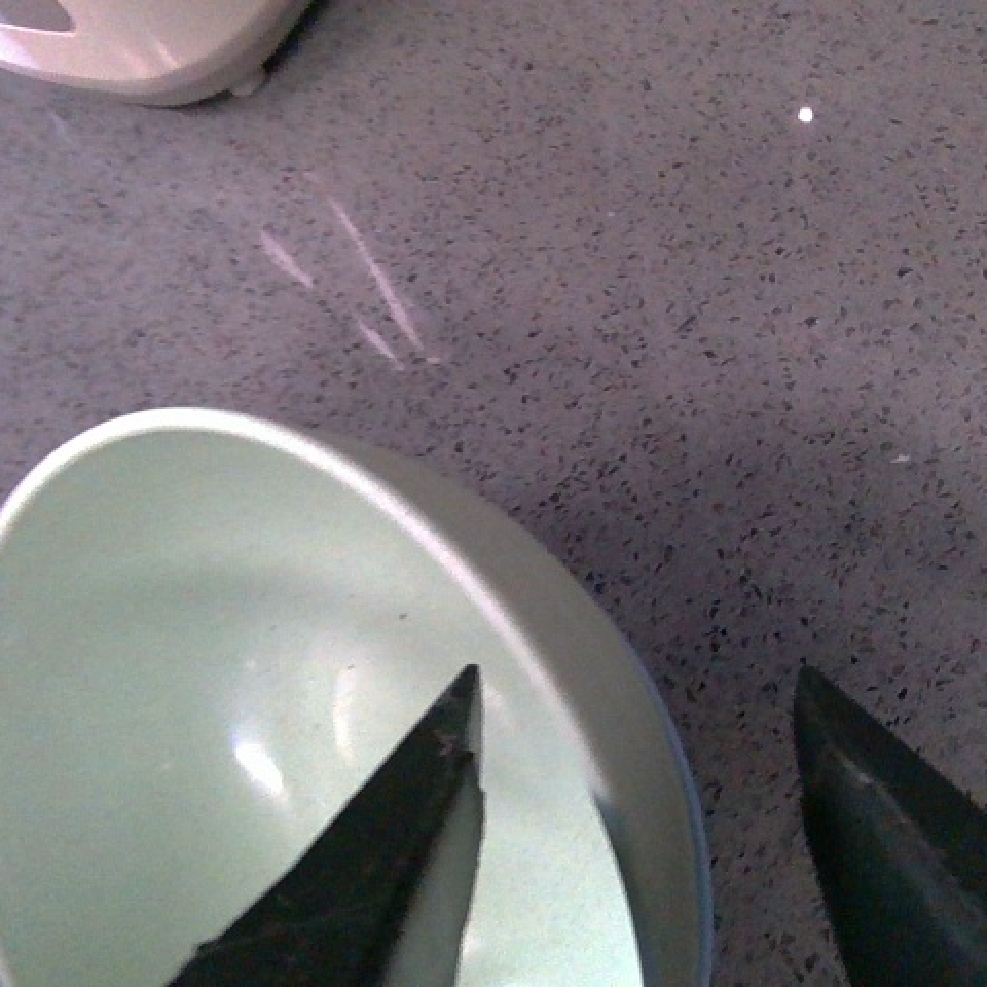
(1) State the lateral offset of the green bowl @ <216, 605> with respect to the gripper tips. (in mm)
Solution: Maybe 76 mm left.
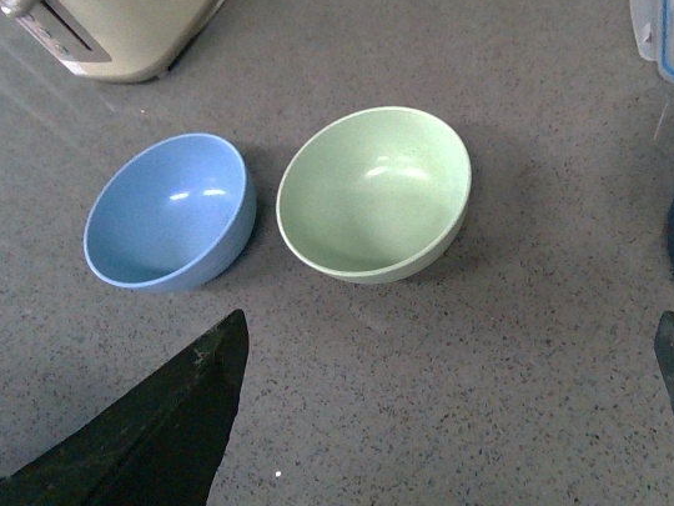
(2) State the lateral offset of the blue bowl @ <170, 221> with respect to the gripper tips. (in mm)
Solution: Maybe 202 mm left.
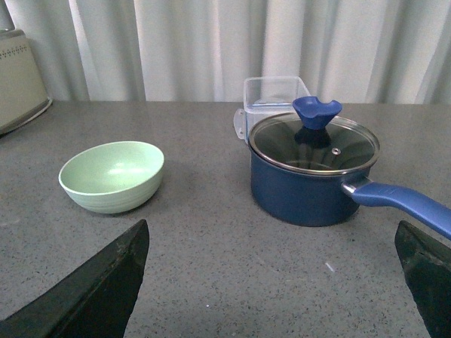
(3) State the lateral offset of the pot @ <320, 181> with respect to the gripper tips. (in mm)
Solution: Maybe 81 mm right.
